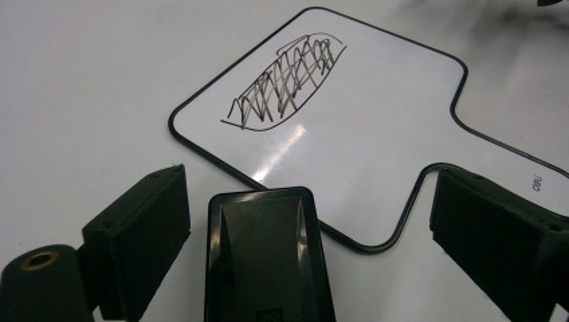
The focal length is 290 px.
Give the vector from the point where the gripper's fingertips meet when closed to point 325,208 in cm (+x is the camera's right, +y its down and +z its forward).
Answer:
(1.4, 1.9, 5.2)

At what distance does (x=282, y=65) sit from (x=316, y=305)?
0.610ft

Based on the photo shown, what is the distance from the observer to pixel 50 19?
0.265 meters

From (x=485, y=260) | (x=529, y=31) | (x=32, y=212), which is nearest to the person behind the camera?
(x=485, y=260)

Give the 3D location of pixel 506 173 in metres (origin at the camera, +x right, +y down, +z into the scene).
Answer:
(0.143, 0.008, 0.186)

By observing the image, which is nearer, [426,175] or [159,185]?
[159,185]

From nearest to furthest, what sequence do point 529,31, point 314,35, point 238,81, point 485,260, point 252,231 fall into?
point 485,260, point 252,231, point 238,81, point 314,35, point 529,31

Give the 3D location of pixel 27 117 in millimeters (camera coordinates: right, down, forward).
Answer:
(-175, -30, 197)

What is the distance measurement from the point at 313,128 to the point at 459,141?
0.334 ft

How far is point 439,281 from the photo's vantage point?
0.487 feet

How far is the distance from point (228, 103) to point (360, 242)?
12.9 cm

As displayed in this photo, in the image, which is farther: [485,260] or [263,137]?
[263,137]

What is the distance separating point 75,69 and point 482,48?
35.8cm

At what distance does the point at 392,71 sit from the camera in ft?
0.796

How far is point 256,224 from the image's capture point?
129 mm

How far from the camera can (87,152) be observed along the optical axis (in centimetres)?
18.2

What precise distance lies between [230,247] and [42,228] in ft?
0.360

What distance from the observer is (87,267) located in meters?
0.062

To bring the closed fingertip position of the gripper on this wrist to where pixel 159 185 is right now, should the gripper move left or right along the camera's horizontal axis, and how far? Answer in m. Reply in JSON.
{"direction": "left", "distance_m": 0.045}

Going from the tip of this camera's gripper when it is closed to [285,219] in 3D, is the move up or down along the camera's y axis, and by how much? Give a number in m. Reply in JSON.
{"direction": "down", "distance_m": 0.019}

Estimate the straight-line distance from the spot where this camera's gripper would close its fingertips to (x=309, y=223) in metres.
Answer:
0.026

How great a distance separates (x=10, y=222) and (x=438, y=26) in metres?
0.376

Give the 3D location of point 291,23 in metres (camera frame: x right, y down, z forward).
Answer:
(0.007, -0.131, 0.277)

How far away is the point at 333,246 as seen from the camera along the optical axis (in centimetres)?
15.5

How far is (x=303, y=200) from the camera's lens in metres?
0.136

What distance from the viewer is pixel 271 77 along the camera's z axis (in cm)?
23.0

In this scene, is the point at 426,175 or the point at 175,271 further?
the point at 426,175
